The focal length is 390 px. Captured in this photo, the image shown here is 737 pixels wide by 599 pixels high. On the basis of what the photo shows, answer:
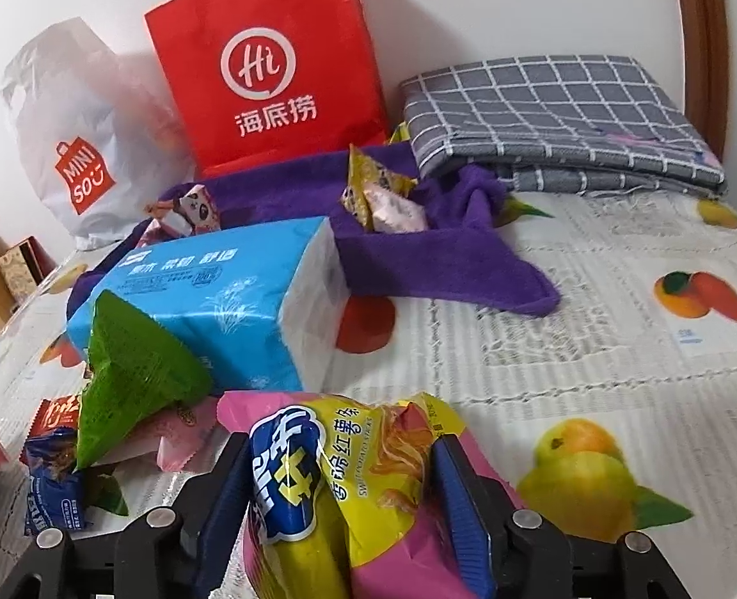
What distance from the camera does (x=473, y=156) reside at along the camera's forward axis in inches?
12.10

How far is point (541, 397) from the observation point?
0.530 ft

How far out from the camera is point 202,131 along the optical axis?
411mm

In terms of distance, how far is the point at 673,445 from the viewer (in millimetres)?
123

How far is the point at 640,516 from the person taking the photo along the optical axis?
0.344 ft

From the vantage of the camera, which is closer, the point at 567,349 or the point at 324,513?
the point at 324,513

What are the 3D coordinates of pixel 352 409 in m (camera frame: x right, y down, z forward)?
(-0.004, 0.031, 0.109)

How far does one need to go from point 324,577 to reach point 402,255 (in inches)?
6.94

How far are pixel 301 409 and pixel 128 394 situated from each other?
0.091 meters

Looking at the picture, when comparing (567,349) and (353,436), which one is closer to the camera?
(353,436)

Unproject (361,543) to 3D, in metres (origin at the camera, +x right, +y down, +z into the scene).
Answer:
(-0.001, 0.058, 0.081)

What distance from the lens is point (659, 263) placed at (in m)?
0.221

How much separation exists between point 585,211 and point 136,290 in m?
0.333

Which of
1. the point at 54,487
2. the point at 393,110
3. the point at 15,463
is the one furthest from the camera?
the point at 393,110

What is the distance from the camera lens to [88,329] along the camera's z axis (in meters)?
0.185

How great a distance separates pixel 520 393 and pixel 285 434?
0.114 meters

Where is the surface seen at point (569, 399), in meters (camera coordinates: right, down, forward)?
(0.091, 0.043, 0.157)

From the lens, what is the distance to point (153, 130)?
16.21 inches

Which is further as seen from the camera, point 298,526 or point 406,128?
point 406,128

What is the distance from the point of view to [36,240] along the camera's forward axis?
0.656m

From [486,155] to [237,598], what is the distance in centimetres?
33.5

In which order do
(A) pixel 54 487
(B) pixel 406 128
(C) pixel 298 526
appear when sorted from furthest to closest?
(B) pixel 406 128
(A) pixel 54 487
(C) pixel 298 526

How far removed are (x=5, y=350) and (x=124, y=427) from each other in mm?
345
